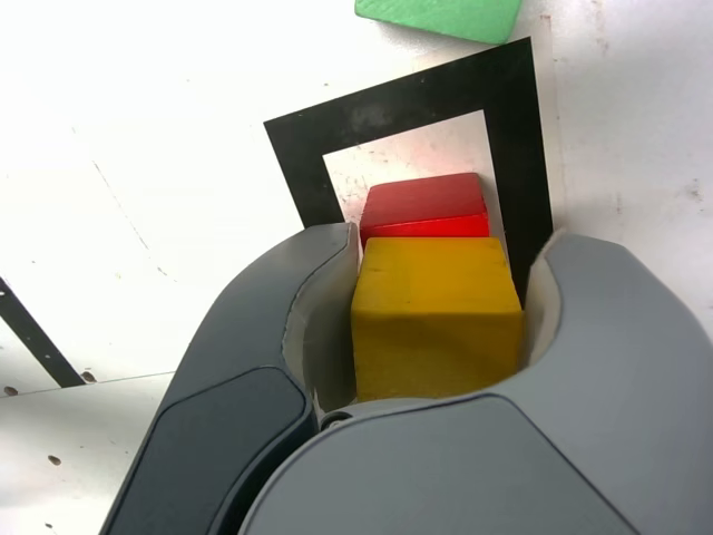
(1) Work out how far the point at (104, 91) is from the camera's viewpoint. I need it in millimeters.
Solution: 168 mm.
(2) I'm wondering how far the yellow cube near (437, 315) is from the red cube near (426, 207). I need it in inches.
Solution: 2.0 in.
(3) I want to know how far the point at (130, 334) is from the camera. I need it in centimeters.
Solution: 23.2 cm.
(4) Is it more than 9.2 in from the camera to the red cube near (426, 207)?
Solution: No.
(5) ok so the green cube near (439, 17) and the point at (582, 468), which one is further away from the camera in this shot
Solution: The green cube near (439, 17).
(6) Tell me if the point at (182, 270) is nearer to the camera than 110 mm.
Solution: No.
